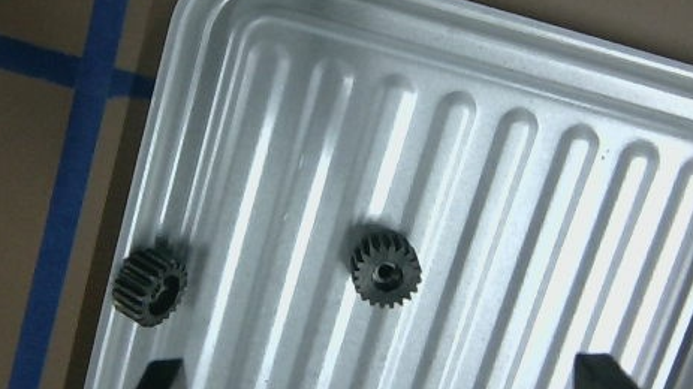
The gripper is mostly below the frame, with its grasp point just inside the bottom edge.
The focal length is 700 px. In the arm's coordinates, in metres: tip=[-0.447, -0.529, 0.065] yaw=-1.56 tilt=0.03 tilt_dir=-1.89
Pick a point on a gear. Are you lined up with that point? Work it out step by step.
Gear: at (386, 270)
Going straight down, the gripper lands at: (358, 293)
Error right in the image ≈ 0.009 m
Error up in the image ≈ 0.005 m
Image right, in the arm's axes = (cos(yaw), sin(yaw)) = (cos(-1.56), sin(-1.56)) = (0.011, -1.000)
Image up, in the arm's axes = (-sin(yaw), cos(yaw)) = (1.000, 0.011)
Move = error right * image right + error up * image up = 0.009 * (0.011, -1.000) + 0.005 * (1.000, 0.011) = (0.005, -0.009) m
New position = tip + move = (-0.447, -0.529) + (0.005, -0.009) = (-0.442, -0.538) m
Length of the move = sqrt(0.005^2 + (-0.009)^2) = 0.010 m
Lined up (within 0.02 m)? 0.010 < 0.02, so yes
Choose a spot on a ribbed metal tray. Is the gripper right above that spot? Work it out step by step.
Ribbed metal tray: at (593, 195)
Going straight down, the gripper lands at: (358, 293)
Error right in the image ≈ 0.075 m
Error up in the image ≈ 0.026 m
Image right, in the arm's axes = (cos(yaw), sin(yaw)) = (cos(-1.56), sin(-1.56)) = (0.011, -1.000)
Image up, in the arm's axes = (-sin(yaw), cos(yaw)) = (1.000, 0.011)
Move = error right * image right + error up * image up = 0.075 * (0.011, -1.000) + 0.026 * (1.000, 0.011) = (0.027, -0.075) m
New position = tip + move = (-0.447, -0.529) + (0.027, -0.075) = (-0.420, -0.604) m
Length of the move = sqrt(0.027^2 + (-0.075)^2) = 0.080 m
Lined up (within 0.02 m)? 0.080 >= 0.02, so no
